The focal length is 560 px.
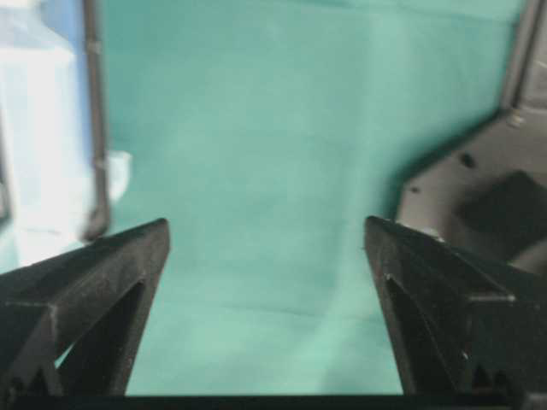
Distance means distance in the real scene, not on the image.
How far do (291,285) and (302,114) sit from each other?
13.7 cm

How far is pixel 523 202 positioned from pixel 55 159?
0.291 m

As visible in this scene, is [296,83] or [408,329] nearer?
[408,329]

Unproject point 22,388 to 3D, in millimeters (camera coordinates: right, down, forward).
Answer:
(-36, 25, 80)

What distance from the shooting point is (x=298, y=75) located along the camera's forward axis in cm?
37.0

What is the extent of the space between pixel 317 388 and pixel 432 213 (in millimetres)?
193

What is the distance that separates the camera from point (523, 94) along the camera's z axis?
1.179ft

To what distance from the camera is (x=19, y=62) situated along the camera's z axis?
0.689 feet

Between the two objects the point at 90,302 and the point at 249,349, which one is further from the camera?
the point at 249,349

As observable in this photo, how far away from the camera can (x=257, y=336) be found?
0.460 metres

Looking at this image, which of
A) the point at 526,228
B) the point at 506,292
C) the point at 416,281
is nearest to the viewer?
the point at 506,292

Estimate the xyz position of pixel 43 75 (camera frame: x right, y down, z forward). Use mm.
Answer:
(-88, -53, 215)

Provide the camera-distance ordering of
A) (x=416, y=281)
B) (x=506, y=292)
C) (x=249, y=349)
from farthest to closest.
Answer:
(x=249, y=349) > (x=416, y=281) > (x=506, y=292)

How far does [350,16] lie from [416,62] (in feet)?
0.174

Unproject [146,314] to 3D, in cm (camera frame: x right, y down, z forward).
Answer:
(-3.1, 2.6, 13.9)

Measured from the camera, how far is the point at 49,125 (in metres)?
0.225

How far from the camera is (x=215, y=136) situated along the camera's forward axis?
387 mm

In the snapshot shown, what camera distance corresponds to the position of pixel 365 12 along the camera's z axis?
0.353 metres

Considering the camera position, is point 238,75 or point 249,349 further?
point 249,349

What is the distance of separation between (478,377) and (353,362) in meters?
0.385

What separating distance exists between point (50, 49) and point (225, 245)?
236mm

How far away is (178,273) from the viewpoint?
17.12 inches

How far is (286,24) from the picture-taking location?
0.357 metres
